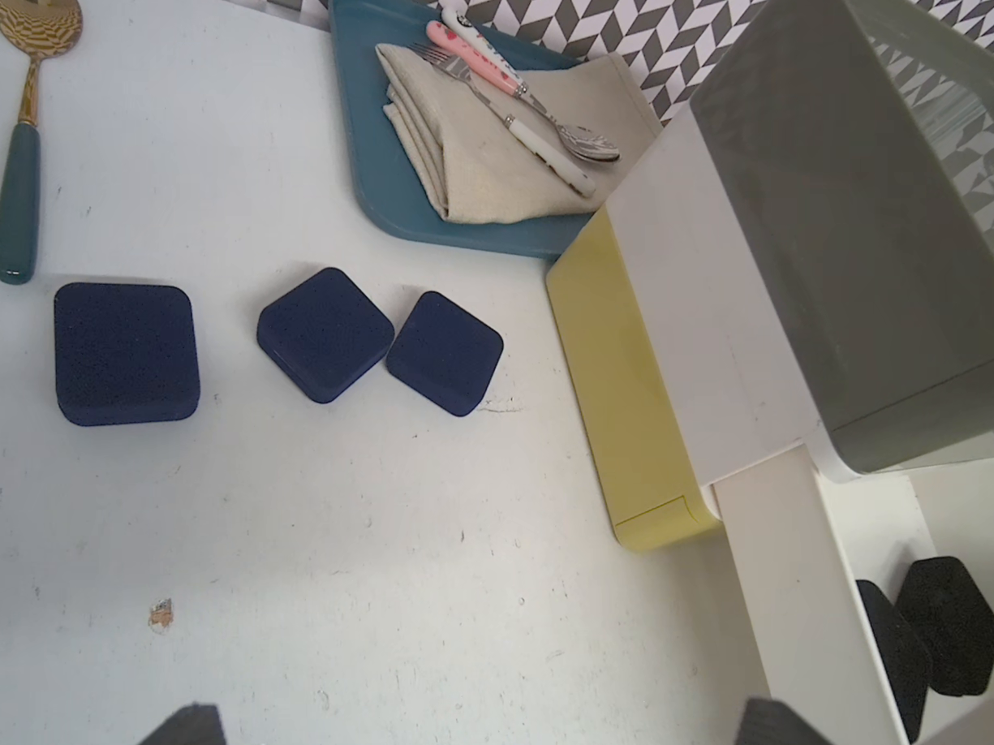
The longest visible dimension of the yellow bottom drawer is 7.4 in.
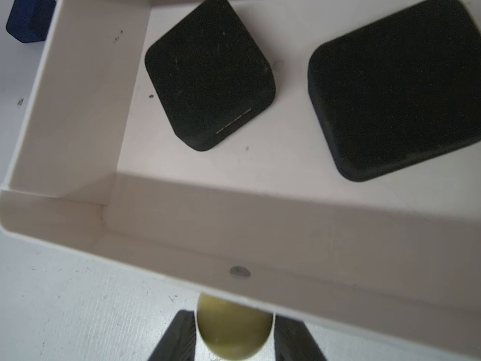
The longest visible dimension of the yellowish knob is 0.9 in.
